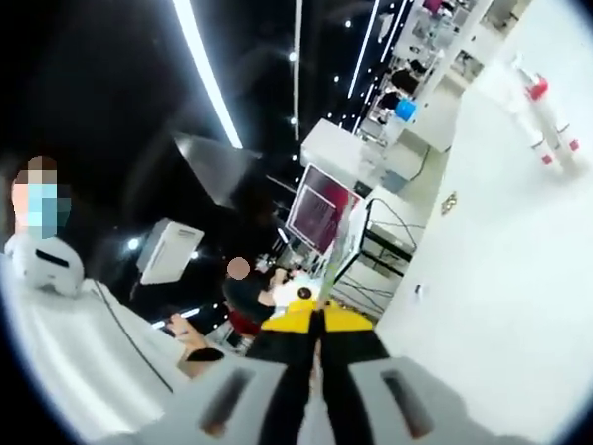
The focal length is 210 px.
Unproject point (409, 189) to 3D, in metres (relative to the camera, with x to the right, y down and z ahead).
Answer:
(2.088, -0.606, 3.431)

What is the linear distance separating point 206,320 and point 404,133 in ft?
20.452

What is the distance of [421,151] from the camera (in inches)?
125.80

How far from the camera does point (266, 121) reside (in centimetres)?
337.4

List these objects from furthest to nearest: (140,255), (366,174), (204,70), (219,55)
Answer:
(366,174) → (140,255) → (219,55) → (204,70)

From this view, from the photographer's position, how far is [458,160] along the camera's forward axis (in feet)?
1.645

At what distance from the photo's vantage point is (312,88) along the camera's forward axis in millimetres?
3651

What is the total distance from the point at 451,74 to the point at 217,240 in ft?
16.513

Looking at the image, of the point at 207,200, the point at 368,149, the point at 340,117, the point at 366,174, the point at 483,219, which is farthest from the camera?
the point at 340,117

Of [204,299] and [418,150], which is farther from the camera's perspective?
[204,299]

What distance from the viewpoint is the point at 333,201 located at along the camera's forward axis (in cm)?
74.3

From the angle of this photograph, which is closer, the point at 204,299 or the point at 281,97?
the point at 281,97

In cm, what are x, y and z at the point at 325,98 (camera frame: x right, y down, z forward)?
(65.0, -298.0, 431.9)

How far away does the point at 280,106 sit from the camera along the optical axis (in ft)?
11.003

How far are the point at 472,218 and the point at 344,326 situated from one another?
0.424m

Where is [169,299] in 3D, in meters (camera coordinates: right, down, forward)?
(-2.519, 1.504, 3.342)

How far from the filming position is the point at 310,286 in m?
0.297

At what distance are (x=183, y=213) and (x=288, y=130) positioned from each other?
8.883ft

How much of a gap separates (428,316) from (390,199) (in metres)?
1.811

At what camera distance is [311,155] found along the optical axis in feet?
15.494

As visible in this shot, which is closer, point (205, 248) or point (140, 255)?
point (140, 255)

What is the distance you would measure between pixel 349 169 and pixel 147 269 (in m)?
4.162

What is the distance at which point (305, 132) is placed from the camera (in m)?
4.749
